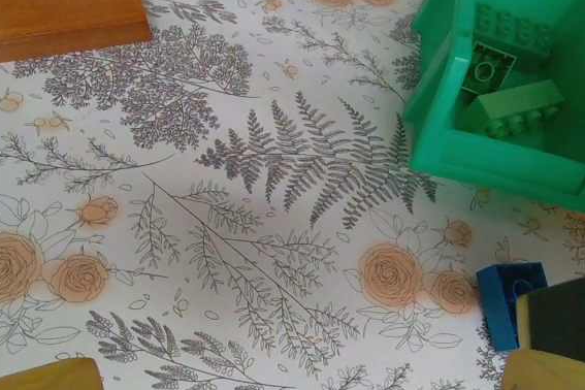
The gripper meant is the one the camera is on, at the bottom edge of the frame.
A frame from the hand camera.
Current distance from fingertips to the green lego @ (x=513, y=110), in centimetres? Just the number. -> 24.6
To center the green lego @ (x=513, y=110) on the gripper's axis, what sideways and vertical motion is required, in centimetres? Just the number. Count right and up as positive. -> (14.1, 2.7)
